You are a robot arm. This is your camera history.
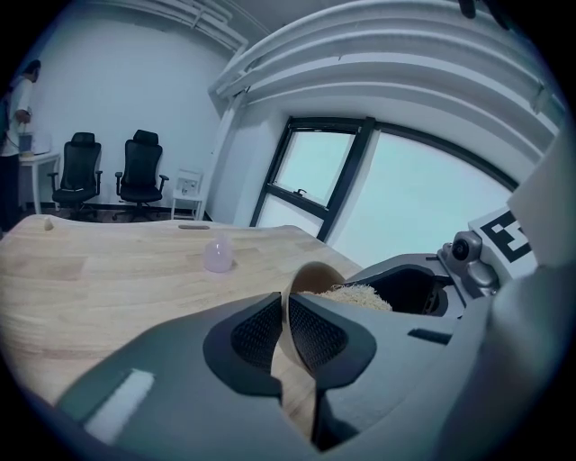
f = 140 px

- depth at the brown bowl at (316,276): 15 cm
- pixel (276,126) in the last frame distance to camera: 136 cm
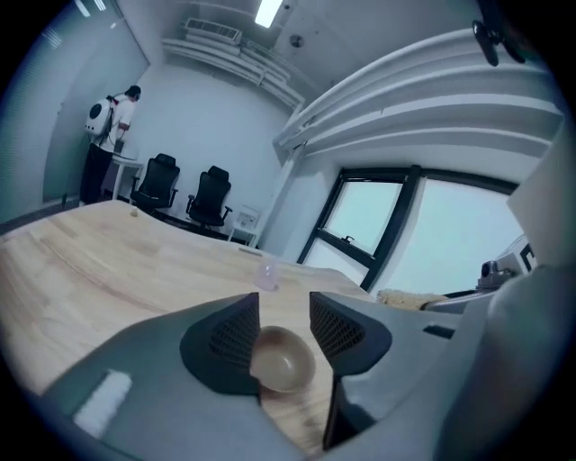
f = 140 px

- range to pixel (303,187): 187 cm
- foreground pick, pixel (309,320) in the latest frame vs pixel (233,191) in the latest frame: pixel (309,320) in the latest frame
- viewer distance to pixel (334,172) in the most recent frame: 167 cm
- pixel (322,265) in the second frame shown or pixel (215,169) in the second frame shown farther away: pixel (215,169) in the second frame shown
